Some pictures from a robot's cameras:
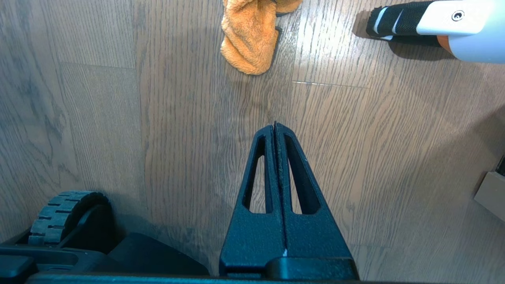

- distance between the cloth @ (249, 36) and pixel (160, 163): 277 mm
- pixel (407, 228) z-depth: 490 mm
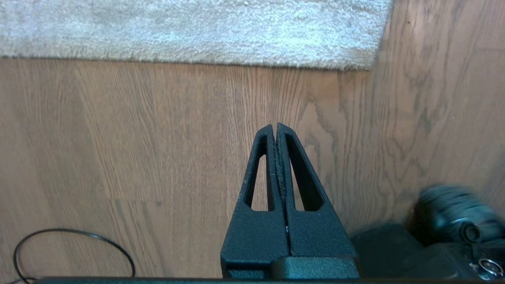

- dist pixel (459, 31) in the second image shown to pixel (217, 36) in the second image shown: 361 mm
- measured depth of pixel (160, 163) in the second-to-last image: 464 mm
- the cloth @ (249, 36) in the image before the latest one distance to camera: 329 mm
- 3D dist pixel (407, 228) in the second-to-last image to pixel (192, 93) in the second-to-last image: 483 mm
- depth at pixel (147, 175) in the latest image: 504 mm
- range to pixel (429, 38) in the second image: 380 mm
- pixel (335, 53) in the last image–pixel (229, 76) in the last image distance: 167 mm
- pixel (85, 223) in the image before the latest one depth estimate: 421 mm
